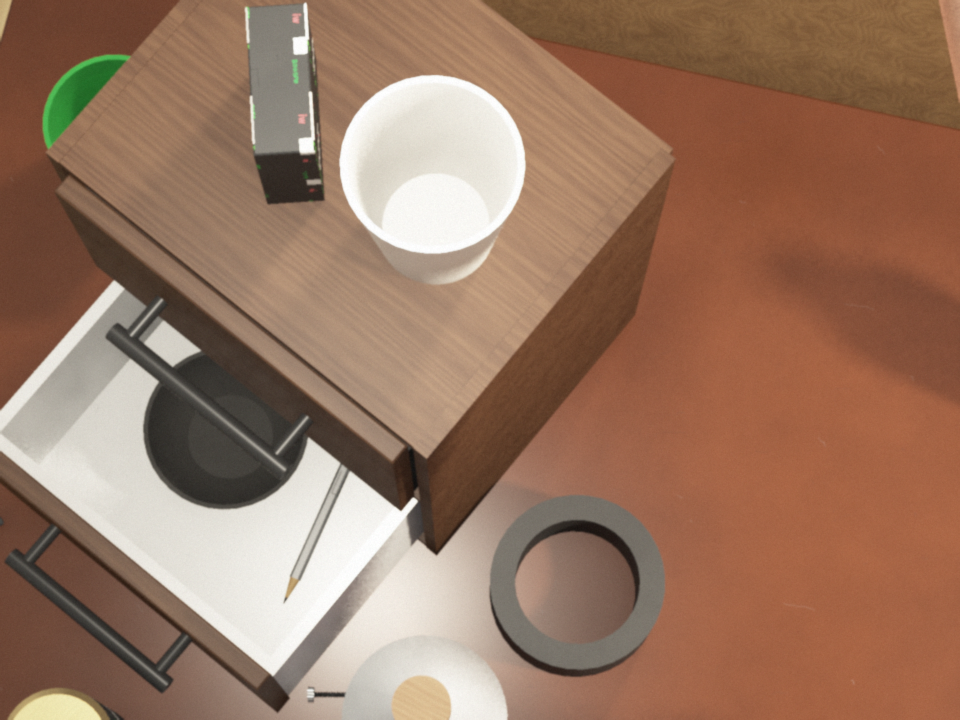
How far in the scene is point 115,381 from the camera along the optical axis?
1.64m

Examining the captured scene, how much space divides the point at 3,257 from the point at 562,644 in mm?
441

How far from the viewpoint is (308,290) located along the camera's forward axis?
4.294 feet

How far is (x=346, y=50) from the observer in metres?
1.34

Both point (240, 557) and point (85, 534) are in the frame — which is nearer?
point (85, 534)

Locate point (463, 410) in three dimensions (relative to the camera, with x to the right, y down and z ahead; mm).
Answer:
(-8, 25, 1295)

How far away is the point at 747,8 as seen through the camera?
2181 mm

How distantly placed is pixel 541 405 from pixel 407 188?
10.86 inches

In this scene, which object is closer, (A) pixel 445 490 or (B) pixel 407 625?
(A) pixel 445 490

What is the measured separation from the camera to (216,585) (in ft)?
5.28

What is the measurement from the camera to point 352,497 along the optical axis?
1.62 meters

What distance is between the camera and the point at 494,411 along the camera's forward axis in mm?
1389

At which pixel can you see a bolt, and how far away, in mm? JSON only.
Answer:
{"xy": [323, 694], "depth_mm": 1600}

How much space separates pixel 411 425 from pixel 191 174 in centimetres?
17.3

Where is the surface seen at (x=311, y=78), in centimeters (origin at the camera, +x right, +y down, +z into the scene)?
(-8.2, -13.7, 125.6)

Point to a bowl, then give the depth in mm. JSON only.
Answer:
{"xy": [206, 451], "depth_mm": 1623}

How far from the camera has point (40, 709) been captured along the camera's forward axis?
4.863 ft

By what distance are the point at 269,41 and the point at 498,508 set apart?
47.1cm

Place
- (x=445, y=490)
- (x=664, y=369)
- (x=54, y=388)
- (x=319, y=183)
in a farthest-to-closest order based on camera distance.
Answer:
(x=664, y=369) > (x=54, y=388) > (x=445, y=490) > (x=319, y=183)
